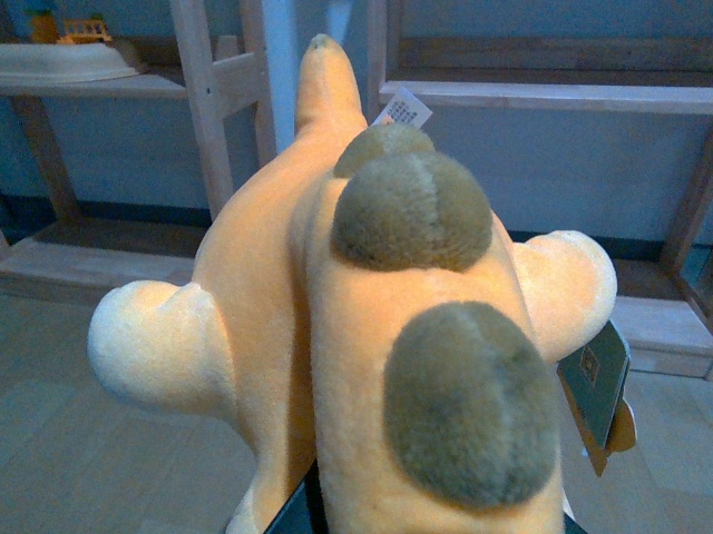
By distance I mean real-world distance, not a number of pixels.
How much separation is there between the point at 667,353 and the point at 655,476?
256 millimetres

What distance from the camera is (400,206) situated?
0.062 m

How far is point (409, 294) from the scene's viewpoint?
6.2 cm

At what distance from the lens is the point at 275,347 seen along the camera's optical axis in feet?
0.383

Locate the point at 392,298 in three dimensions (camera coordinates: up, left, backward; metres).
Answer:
(-0.004, -0.005, -0.063)

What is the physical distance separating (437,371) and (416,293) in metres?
0.012

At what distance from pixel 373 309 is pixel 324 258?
0.51 inches

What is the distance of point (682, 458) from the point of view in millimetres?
678

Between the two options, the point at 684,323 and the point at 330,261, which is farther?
the point at 684,323

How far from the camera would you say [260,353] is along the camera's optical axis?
0.120 meters

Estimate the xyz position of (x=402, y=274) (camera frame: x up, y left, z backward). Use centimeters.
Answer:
(0.0, -0.7, -6.4)

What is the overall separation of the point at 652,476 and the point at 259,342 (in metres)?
0.762

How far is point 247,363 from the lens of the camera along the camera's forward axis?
12.3 centimetres

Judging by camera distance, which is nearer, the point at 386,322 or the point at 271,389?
the point at 386,322

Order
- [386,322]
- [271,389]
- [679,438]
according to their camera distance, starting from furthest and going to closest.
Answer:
[679,438] > [271,389] > [386,322]

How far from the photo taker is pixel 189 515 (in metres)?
0.611

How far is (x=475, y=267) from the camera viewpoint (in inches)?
2.64
